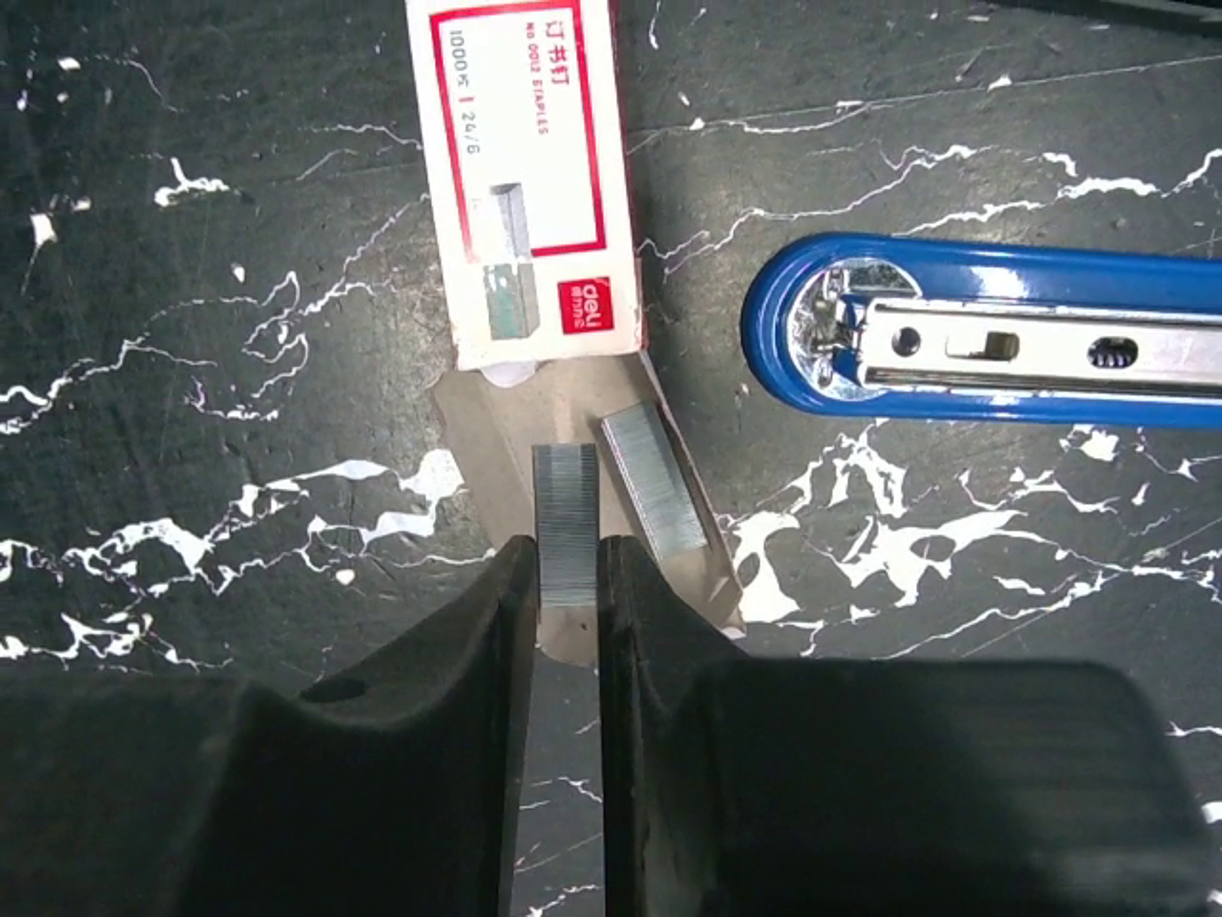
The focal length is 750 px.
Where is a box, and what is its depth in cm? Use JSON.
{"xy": [516, 75], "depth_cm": 13.2}
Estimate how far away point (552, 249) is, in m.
0.14
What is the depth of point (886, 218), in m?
0.15
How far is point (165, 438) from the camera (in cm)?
17.1
